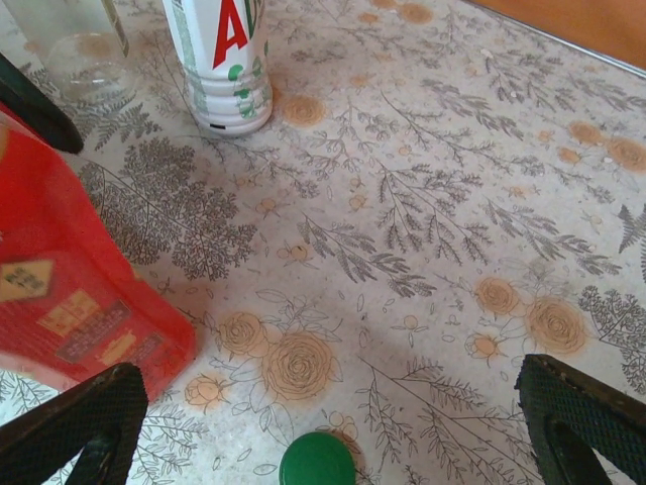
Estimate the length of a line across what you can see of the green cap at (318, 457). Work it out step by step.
Actual size ≈ 3.7 cm
Edge pixels: (283, 457), (352, 457)
Size in the image = 352 − 283 = 69 px
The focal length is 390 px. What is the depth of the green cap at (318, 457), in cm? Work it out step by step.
Depth = focal length × actual size ÷ size in the image = 390 × 3.7 ÷ 69 = 20.9 cm
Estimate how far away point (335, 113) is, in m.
0.347
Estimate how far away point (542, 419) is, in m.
0.085
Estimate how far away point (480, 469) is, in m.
0.215
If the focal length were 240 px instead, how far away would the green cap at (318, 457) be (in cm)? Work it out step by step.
Depth = focal length × actual size ÷ size in the image = 240 × 3.7 ÷ 69 = 12.9 cm
